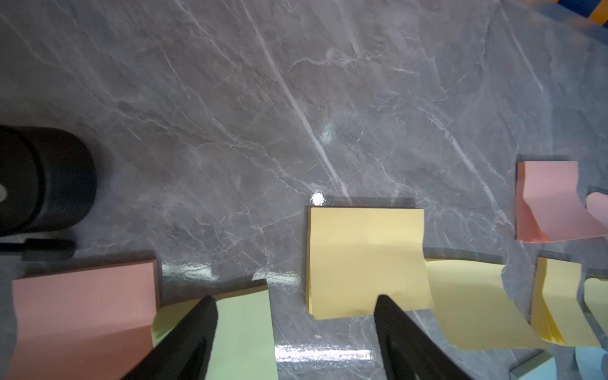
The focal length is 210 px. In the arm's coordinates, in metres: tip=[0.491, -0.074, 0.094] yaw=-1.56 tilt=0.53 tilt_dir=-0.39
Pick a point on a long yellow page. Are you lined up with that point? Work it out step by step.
Long yellow page: at (366, 257)
Going straight down, the gripper lands at: (276, 256)
Offset right in the picture ≈ 0.072 m
Offset up in the picture ≈ -0.002 m
Picture right, in the arm's axes = (cos(yaw), sin(yaw)) = (cos(-1.56), sin(-1.56)) = (0.011, -1.000)
Picture up, in the arm's axes = (-sin(yaw), cos(yaw)) = (1.000, 0.011)
Move = offset right × picture right + offset up × picture up = 0.072 × (0.011, -1.000) + (-0.002) × (1.000, 0.011) = (-0.001, -0.072) m
Target = tip + move = (0.491, -0.074) + (-0.001, -0.072) = (0.490, -0.146) m
Distance to move = √((-0.001)² + (-0.072)²) = 0.072 m
Lined up (within 0.02 m)? 0.072 ≥ 0.02, so no
